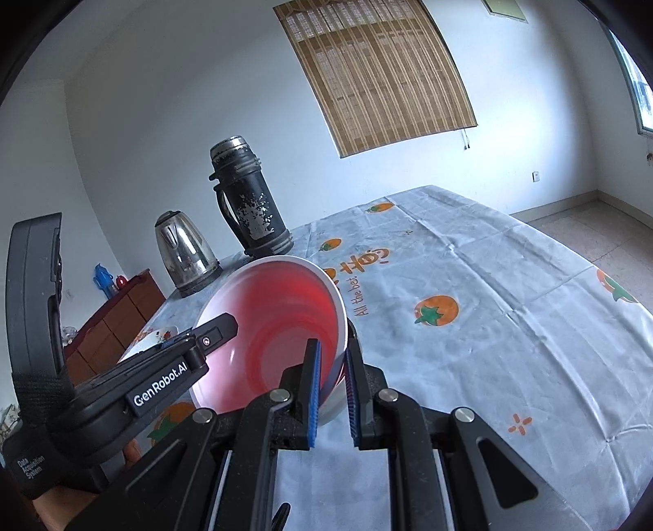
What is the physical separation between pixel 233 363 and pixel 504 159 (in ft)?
7.844

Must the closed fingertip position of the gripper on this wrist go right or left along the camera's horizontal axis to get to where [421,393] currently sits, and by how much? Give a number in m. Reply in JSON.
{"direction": "right", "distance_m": 0.079}

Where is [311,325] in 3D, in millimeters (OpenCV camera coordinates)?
(-13, 32, 181)

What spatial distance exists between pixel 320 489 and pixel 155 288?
8.944 ft

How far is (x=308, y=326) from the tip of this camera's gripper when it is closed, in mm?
56

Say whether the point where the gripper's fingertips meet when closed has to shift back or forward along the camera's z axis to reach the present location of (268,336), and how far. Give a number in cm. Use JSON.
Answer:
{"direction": "forward", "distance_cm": 6.2}

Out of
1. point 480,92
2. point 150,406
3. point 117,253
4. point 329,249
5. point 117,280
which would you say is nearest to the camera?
point 150,406

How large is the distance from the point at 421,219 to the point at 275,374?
0.465m

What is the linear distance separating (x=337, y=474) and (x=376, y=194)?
1880mm

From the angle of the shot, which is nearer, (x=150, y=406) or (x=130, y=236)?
(x=150, y=406)

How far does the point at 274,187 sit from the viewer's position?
5.851 ft

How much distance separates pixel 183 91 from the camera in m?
1.336

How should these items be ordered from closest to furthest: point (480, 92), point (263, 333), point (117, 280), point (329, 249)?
1. point (263, 333)
2. point (329, 249)
3. point (480, 92)
4. point (117, 280)

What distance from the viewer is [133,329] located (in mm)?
1749

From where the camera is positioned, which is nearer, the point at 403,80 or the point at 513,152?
the point at 403,80

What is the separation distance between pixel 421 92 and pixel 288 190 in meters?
1.311

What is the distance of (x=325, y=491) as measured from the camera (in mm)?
141

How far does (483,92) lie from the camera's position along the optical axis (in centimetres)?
131.5

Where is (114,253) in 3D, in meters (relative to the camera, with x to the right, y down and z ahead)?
(-2.407, -0.308, 2.036)

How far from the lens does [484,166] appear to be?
5.375 ft

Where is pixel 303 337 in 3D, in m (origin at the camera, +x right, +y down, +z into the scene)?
(-0.019, 0.041, 0.181)

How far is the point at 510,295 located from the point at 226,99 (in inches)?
81.88

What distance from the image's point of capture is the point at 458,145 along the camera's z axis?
5.176 feet

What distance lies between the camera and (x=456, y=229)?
42.2cm

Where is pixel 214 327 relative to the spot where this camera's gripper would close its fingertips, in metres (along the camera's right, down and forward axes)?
(-0.075, -0.007, 0.018)

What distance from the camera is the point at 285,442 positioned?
66 millimetres

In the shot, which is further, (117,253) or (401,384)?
(117,253)
